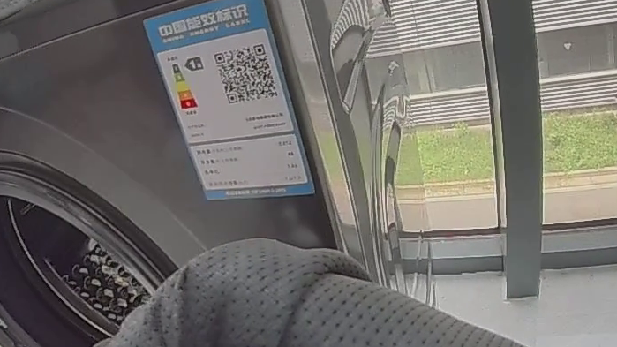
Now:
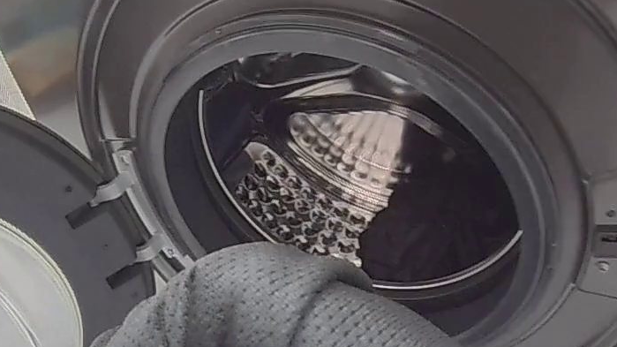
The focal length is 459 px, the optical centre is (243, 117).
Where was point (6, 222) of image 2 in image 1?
out of view
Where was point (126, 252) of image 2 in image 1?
out of view
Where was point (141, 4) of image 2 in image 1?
out of view
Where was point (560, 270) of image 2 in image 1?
out of view
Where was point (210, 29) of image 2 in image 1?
out of view
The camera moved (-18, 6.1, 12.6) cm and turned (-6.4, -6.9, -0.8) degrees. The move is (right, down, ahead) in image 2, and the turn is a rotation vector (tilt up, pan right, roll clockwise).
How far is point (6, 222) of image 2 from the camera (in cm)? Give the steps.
Same point in image 1: out of view, so can't triangulate
Depth by eye ≈ 36.4 cm
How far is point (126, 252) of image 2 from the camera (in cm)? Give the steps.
Same point in image 1: out of view, so can't triangulate
Depth by eye ≈ 41.6 cm
